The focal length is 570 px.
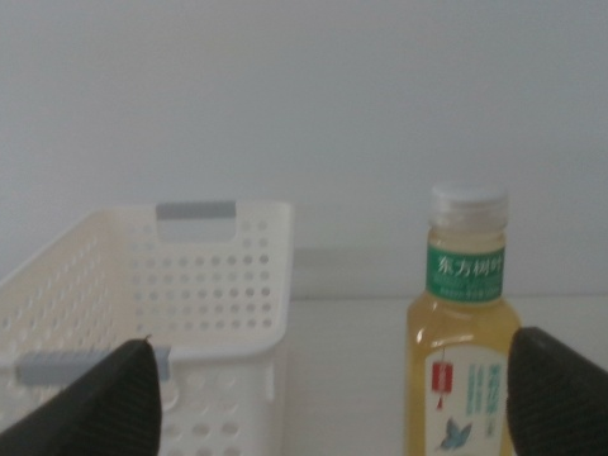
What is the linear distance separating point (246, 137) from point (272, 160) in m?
0.036

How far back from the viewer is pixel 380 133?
59.3cm

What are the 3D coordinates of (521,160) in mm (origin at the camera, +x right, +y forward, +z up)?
(228, 599, 71)

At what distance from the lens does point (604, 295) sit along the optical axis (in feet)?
2.117

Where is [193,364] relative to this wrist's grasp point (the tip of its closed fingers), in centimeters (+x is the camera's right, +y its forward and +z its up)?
(-6.0, 16.1, -3.5)

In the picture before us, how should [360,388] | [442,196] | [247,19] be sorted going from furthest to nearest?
[247,19], [360,388], [442,196]

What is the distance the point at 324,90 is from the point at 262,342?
0.351m

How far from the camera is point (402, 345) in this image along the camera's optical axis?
0.559 meters

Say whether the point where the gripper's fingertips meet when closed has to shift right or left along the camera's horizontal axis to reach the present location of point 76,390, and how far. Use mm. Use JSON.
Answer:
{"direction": "left", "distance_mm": 44}

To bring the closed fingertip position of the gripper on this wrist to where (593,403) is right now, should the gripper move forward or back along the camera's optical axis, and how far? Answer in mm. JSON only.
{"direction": "back", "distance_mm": 34}

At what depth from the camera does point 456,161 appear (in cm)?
60.2

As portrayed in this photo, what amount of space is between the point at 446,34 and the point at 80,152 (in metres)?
0.391

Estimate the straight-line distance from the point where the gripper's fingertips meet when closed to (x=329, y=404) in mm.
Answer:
372

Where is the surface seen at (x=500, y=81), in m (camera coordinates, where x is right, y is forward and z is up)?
(0.196, 0.571, 0.146)

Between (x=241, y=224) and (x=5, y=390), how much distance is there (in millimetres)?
270

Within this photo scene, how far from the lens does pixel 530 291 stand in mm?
651

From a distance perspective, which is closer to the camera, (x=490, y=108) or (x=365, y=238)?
(x=490, y=108)

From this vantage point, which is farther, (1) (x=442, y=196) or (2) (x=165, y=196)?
(2) (x=165, y=196)

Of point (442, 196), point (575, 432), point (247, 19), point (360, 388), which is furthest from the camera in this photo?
point (247, 19)

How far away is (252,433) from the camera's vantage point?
0.310 m

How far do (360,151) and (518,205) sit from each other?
0.183 m

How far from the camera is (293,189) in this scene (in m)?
0.616

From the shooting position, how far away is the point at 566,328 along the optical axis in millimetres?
579

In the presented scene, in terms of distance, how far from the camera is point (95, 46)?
566 millimetres

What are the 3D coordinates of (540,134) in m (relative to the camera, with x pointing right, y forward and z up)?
(0.243, 0.589, 0.096)

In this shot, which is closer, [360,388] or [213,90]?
[360,388]

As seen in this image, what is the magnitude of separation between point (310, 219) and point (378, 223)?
0.074 m
